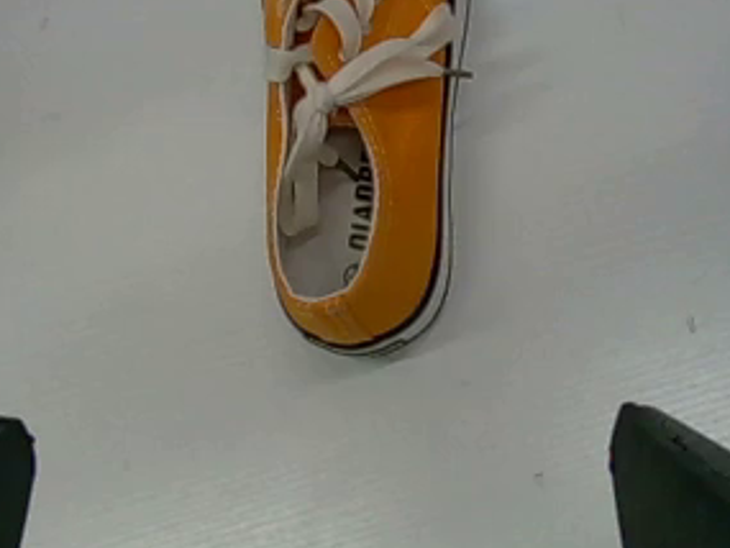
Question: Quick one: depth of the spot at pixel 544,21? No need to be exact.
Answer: 42 centimeters

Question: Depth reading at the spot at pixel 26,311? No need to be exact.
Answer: 44 centimeters

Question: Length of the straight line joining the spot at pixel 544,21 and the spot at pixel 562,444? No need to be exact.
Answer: 17 centimeters

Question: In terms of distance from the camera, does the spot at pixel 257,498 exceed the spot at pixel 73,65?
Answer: nope

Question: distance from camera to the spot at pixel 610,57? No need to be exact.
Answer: 41 centimeters

